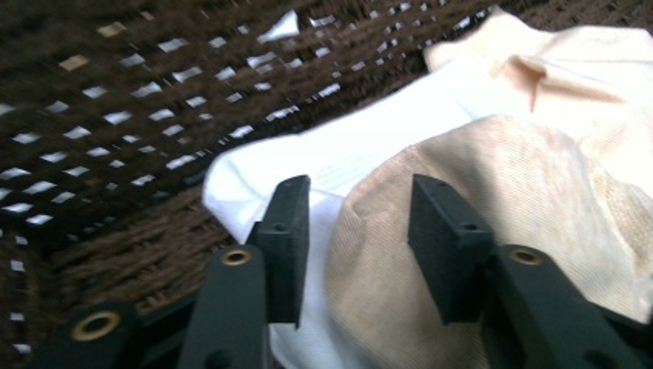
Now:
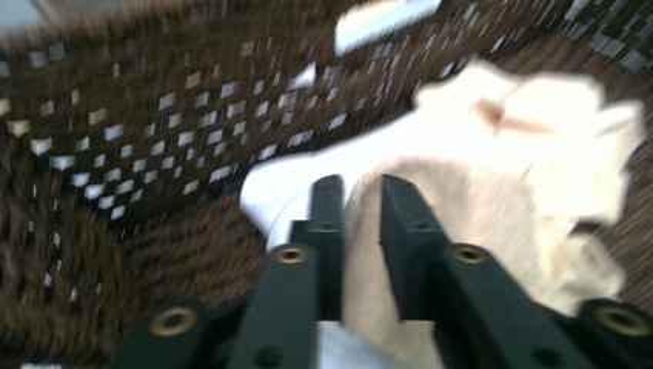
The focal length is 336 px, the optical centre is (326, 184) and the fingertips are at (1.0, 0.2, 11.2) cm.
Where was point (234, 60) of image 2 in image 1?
[174, 5]
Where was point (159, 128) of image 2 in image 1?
[70, 108]
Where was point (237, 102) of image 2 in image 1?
[186, 68]
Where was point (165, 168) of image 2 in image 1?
[95, 162]
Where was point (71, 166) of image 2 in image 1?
out of view
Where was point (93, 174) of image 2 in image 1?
out of view
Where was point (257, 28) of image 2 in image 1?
out of view
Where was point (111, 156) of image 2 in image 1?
[1, 149]
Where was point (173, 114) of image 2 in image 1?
[87, 88]
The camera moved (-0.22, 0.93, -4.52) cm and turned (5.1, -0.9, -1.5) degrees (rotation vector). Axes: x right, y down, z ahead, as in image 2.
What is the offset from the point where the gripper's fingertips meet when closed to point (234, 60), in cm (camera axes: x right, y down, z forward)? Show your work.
Match in image 1: (174, 5)
Lens distortion: small
With the camera's turn undone = (174, 5) rotated by (-5.1, 0.9, 1.5) degrees = (191, 39)
Shift in x = 191 - 234 = -43 px
Pixels from centre = 191 - 326 = -135 px
Depth = (focal length · move right - pixels from centre · move ahead) / shift = (336 · (-0.22) - (-135) · (-4.52)) / (-43) = (-73.92 - 610.2) / (-43) = -684.12 / (-43) = 15.9 cm
Right of the camera = (x - centre x) · depth / focal length = (234 - 326) · 15.9 / 336 = -4.4 cm
Down from the camera = (y - centre y) · depth / focal length = (60 - 184) · 15.9 / 336 = -5.9 cm
From the fingertips = (right, down, depth) - fingertips = (-4.4, -5.9, 15.9) - (1.0, 0.2, 11.2) = (-5.4, -6.1, 4.7) cm
Is that point where the fingertips would close? no
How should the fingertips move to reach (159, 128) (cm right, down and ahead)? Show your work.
Match in image 1: (70, 108)
Lens distortion: small
With the camera's turn undone = (70, 108) rotated by (-5.1, 0.9, 1.5) degrees = (84, 133)
Shift in x = 84 - 159 = -75 px
Pixels from centre = 84 - 326 = -242 px
Depth = (focal length · move right - pixels from centre · move ahead) / shift = (336 · (-0.22) - (-242) · (-4.52)) / (-75) = (-73.92 - 1093.84) / (-75) = -1167.76 / (-75) = 15.6 cm
Right of the camera = (x - centre x) · depth / focal length = (159 - 326) · 15.6 / 336 = -7.8 cm
Down from the camera = (y - centre y) · depth / focal length = (128 - 184) · 15.6 / 336 = -2.6 cm
From the fingertips = (right, down, depth) - fingertips = (-7.8, -2.6, 15.6) - (1.0, 0.2, 11.2) = (-8.8, -2.8, 4.4) cm
Is that point where the fingertips would close? no
